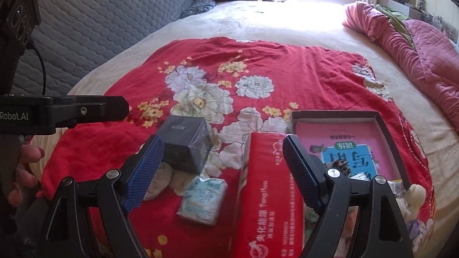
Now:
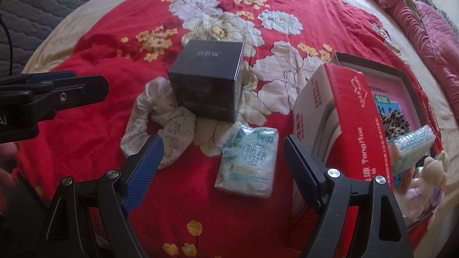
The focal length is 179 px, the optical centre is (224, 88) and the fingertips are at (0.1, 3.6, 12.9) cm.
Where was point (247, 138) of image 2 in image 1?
[200, 185]
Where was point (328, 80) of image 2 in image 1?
[250, 146]
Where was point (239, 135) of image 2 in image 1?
[196, 182]
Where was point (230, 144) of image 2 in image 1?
[189, 188]
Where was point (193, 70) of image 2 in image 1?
[166, 139]
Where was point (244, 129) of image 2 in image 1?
[200, 178]
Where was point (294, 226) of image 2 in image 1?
[232, 247]
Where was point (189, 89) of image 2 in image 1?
[166, 151]
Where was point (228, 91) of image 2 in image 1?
[188, 153]
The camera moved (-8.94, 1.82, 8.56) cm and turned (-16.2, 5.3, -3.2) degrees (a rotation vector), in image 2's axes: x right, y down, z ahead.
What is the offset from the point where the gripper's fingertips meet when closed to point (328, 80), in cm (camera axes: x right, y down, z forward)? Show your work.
Same point in image 1: (250, 146)
Lens distortion: too large to triangulate
Depth: about 14.9 cm
Right of the camera: about 9.8 cm
Down from the camera: about -0.8 cm
From the fingertips = (right, down, depth) - fingertips = (9.8, -0.8, 14.9) - (0.1, 3.6, 12.9) = (9.7, -4.4, 2.0) cm
If I closed now, would that point be between the fingertips? no
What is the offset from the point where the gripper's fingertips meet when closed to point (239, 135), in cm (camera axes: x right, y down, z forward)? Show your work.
Same point in image 1: (196, 182)
Lens distortion: too large to triangulate
Depth: about 18.2 cm
Right of the camera = (x - centre x) * depth / focal length = (239 - 224) * 18.2 / 179 = 1.5 cm
Down from the camera = (y - centre y) * depth / focal length = (135 - 88) * 18.2 / 179 = 4.8 cm
From the fingertips = (right, down, depth) - fingertips = (1.5, 4.8, 18.2) - (0.1, 3.6, 12.9) = (1.4, 1.2, 5.3) cm
If I closed now, would that point be between the fingertips? no
